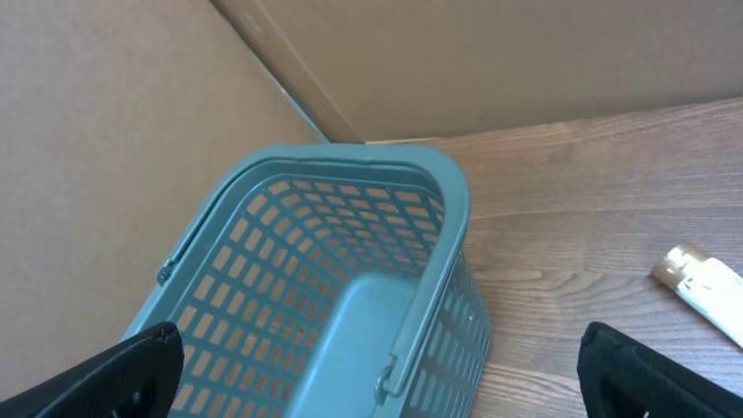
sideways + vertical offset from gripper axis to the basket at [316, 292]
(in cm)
Shift 7.9 centimeters to the left and 26.3 centimeters down.
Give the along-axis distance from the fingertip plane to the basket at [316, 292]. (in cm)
35.2 centimeters from the fingertips.
